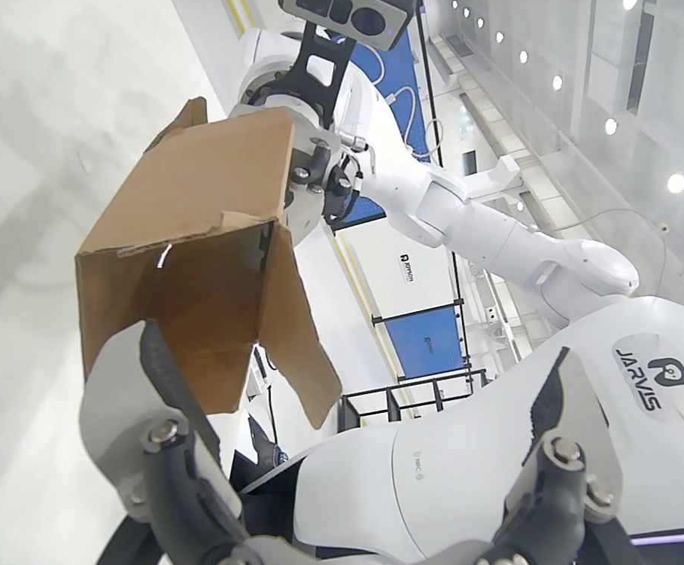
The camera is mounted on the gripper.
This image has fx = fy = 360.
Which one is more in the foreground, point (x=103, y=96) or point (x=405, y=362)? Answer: point (x=103, y=96)
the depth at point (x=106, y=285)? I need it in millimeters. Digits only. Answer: 144
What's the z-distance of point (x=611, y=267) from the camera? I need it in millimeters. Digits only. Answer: 463
